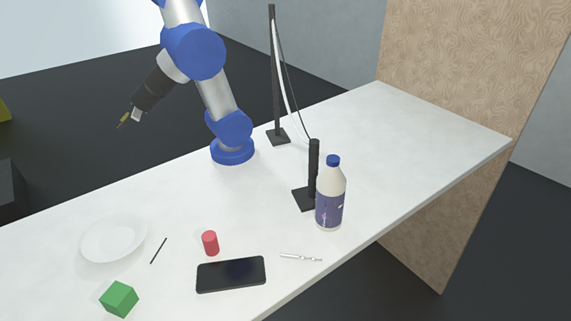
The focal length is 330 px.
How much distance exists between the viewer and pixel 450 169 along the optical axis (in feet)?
3.206

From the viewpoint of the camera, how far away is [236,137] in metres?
0.974

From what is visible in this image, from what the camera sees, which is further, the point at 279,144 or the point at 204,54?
the point at 279,144

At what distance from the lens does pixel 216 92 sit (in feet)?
2.894

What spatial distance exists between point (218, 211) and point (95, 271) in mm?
302

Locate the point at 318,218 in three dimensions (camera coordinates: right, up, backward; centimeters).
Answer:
(7.9, -14.0, -79.6)

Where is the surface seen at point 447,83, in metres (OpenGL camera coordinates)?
(0.589, 0.280, -1.207)

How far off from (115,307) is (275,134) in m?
0.674

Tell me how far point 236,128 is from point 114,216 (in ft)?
1.283

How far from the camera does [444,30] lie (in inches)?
44.91

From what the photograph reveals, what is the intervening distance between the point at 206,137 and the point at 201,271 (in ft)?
7.295

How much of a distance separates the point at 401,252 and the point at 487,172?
29.56 inches

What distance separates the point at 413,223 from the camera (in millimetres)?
1630

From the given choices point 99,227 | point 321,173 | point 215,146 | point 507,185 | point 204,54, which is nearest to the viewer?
point 204,54

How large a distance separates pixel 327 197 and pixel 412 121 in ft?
2.055

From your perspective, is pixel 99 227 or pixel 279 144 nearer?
pixel 99 227

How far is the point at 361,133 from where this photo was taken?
1140mm

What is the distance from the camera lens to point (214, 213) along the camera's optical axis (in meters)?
0.864

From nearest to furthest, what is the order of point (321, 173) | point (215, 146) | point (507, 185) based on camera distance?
point (321, 173) < point (215, 146) < point (507, 185)

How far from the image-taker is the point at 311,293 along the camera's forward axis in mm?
1696

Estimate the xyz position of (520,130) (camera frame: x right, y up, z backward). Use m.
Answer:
(0.754, 0.095, -1.063)

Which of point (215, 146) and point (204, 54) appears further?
point (215, 146)

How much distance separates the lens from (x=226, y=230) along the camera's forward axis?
819 millimetres
